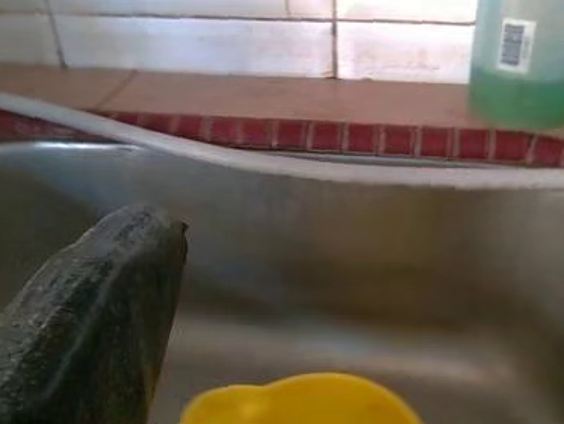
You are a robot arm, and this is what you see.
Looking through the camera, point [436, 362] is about 0.36 meters away.
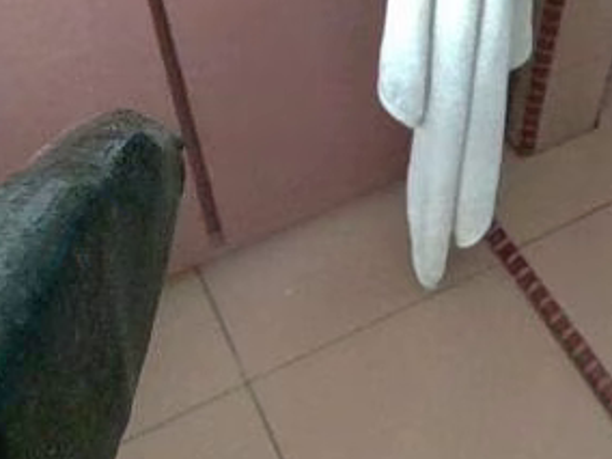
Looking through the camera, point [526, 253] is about 0.94 meters away.
